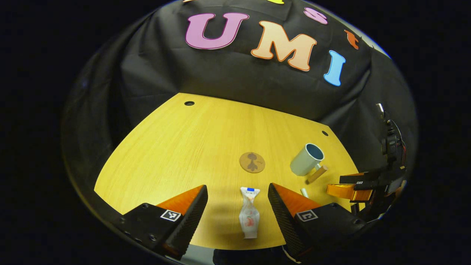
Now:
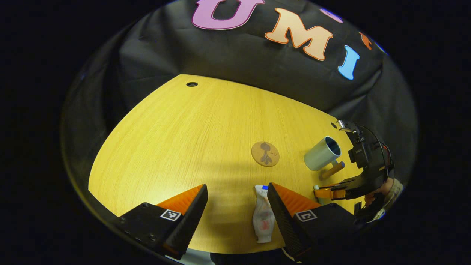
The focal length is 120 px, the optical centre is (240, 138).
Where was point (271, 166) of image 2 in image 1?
[257, 172]
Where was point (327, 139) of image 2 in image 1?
[309, 145]
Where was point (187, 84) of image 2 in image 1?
[185, 103]
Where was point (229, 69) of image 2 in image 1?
[222, 87]
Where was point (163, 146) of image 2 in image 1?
[165, 157]
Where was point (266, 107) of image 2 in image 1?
[256, 122]
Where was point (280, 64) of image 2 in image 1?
[267, 80]
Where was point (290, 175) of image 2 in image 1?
[275, 180]
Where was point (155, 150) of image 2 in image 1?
[159, 160]
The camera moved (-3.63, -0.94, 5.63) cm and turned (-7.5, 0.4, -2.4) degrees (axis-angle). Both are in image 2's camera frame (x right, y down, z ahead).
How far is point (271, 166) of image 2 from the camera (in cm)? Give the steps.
Match in image 1: (257, 172)
Lens distortion: too large to triangulate
Depth by eye: about 29.6 cm
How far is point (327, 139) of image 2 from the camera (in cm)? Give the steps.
Match in image 1: (309, 145)
Lens distortion: too large to triangulate
Depth by eye: about 28.7 cm
